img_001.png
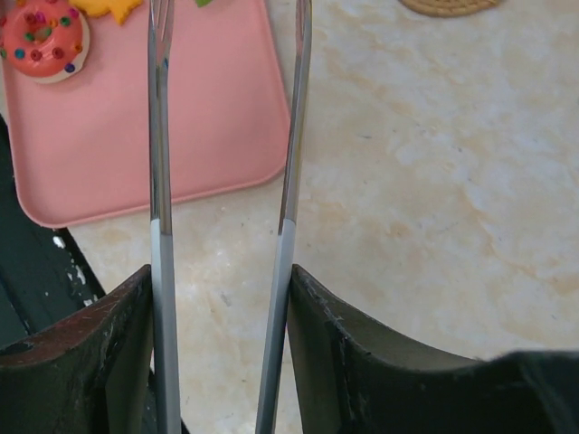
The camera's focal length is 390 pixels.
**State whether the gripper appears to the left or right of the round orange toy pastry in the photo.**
Right.

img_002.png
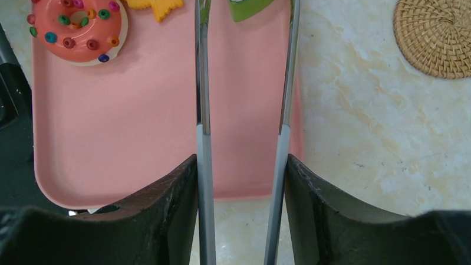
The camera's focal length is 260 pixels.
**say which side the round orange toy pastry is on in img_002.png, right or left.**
Left.

